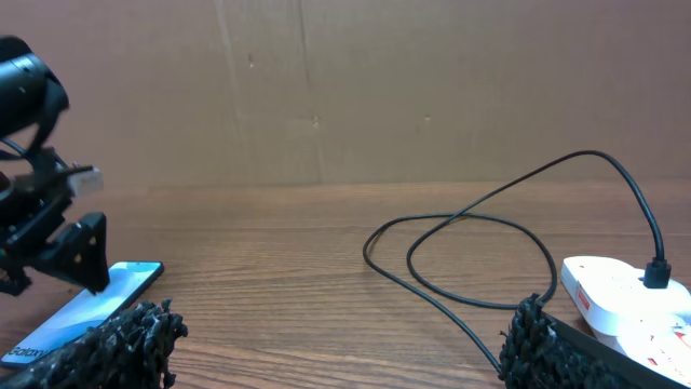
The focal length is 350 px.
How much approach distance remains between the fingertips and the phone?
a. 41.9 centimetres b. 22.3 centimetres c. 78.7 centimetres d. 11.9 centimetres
b
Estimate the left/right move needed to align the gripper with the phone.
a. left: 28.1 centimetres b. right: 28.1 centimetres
a
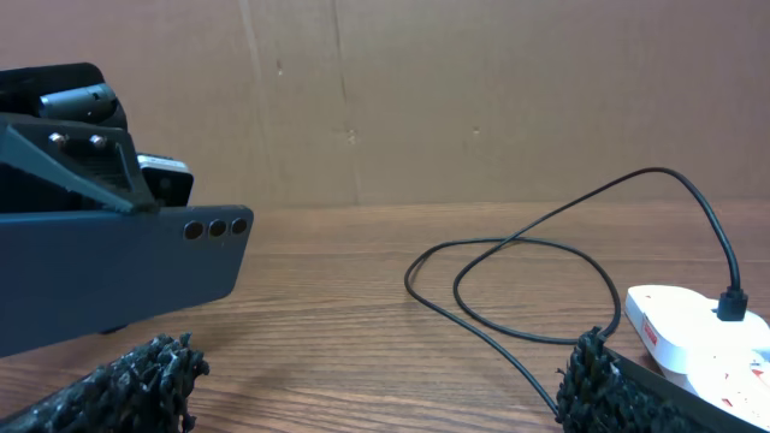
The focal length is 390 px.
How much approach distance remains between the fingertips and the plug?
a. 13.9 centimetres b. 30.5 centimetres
a
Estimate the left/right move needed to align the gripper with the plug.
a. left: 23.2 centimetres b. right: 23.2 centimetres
b
